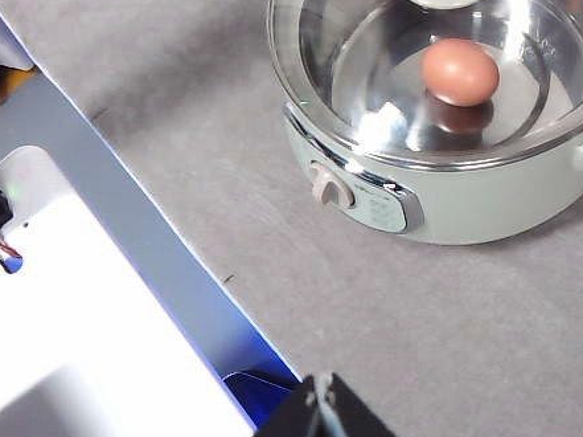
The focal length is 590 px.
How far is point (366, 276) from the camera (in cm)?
46.7
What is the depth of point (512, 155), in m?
0.329
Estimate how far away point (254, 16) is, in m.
0.569
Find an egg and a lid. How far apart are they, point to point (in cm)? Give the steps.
Egg: pixel (460, 72), depth ≈ 42.0 cm
Lid: pixel (569, 28), depth ≈ 42.2 cm
Gap in the image plane ≈ 8.2 cm
Depth gap = 42.2 - 42.0 = 0.2 cm
Distance = √(gap in the image plane² + depth gap²) = √(8.2² + 0.2²) = 8.2 cm
